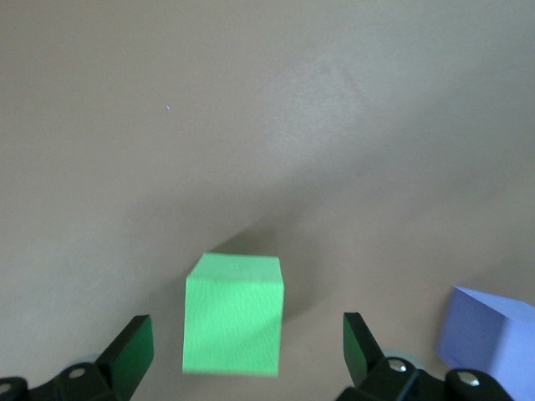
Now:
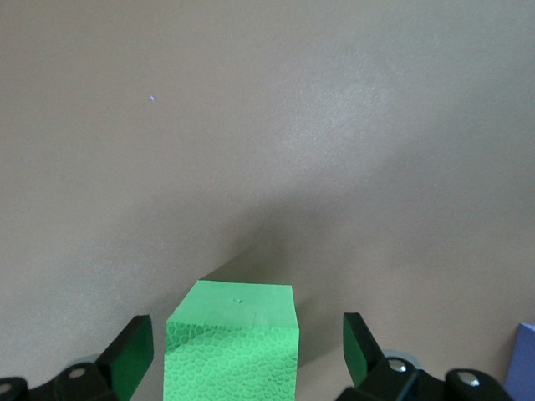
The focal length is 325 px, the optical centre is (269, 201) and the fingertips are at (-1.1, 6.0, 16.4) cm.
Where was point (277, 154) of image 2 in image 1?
[268, 154]
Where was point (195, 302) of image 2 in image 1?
[205, 268]
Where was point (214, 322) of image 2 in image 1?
[221, 280]
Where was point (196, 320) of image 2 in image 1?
[208, 279]
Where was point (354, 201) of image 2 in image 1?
[328, 191]
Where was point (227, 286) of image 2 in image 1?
[228, 257]
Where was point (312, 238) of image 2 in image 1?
[295, 220]
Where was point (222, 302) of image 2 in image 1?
[226, 268]
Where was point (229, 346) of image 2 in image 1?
[232, 299]
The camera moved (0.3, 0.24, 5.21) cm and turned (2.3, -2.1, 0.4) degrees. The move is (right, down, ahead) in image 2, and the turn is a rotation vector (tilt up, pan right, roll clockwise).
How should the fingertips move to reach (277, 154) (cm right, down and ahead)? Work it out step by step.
Same point in image 1: (268, 154)
Lens distortion: small
With the camera's turn undone = (268, 154) rotated by (-2.3, 2.1, -0.4) degrees = (280, 167)
Parallax in y = 167 - 154 = 13 px
Pixels from centre = 167 - 201 = -34 px
Depth = (focal length · move down - pixels from centre · move ahead) / parallax = (325 · 0.24 - (-34) · 5.21) / 13 = (78 - (-177.14)) / 13 = 255.14 / 13 = 19.6 cm
Right of the camera = (x - centre x) · depth / focal length = (277 - 269) · 19.6 / 325 = 0.5 cm
Down from the camera = (y - centre y) · depth / focal length = (154 - 201) · 19.6 / 325 = -2.8 cm
From the fingertips = (right, down, depth) - fingertips = (0.5, -2.8, 19.6) - (-1.1, 6.0, 16.4) = (1.6, -8.8, 3.2) cm
Would closing now pinch that exact spot? no
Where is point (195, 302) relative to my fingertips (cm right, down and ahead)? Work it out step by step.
Same point in image 1: (205, 268)
Lens distortion: small
With the camera's turn undone = (205, 268) rotated by (-2.3, 2.1, -0.4) degrees = (217, 282)
Parallax in x = 217 - 195 = 22 px
Pixels from centre = 217 - 269 = -52 px
Depth = (focal length · move right - pixels from centre · move ahead) / parallax = (325 · 0.3 - (-52) · 5.21) / 22 = (97.5 - (-270.92)) / 22 = 368.42 / 22 = 16.7 cm
Right of the camera = (x - centre x) · depth / focal length = (195 - 269) · 16.7 / 325 = -3.8 cm
Down from the camera = (y - centre y) · depth / focal length = (302 - 201) · 16.7 / 325 = 5.2 cm
From the fingertips = (right, down, depth) - fingertips = (-3.8, 5.2, 16.7) - (-1.1, 6.0, 16.4) = (-2.7, -0.8, 0.3) cm
Would closing now pinch that exact spot? maybe
